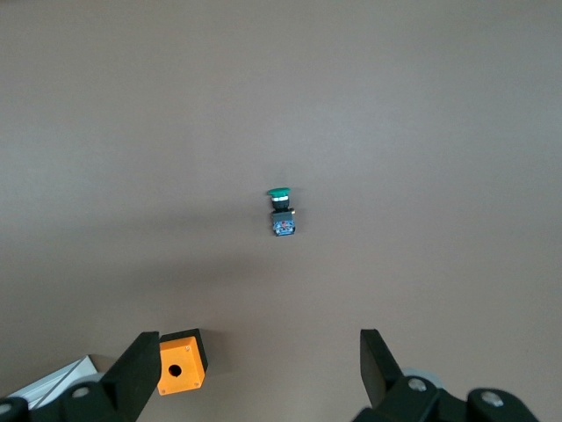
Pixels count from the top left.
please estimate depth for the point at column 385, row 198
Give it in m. 0.593 m.
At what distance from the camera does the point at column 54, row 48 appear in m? 0.559 m.
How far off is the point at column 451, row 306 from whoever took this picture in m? 0.618 m.
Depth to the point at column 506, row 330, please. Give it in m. 0.624 m.
